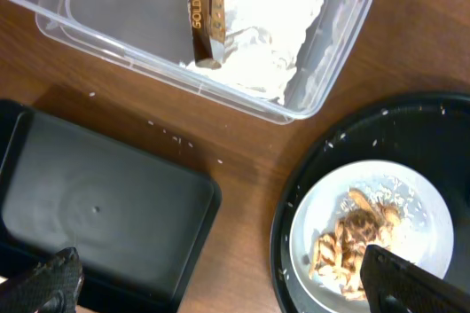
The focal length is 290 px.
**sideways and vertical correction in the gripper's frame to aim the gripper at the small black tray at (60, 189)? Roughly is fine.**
20 cm left, then 11 cm down

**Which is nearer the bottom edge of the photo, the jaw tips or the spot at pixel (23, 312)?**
the spot at pixel (23, 312)

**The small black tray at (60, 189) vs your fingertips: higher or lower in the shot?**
higher

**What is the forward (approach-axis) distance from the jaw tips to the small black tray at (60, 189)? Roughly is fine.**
23 cm

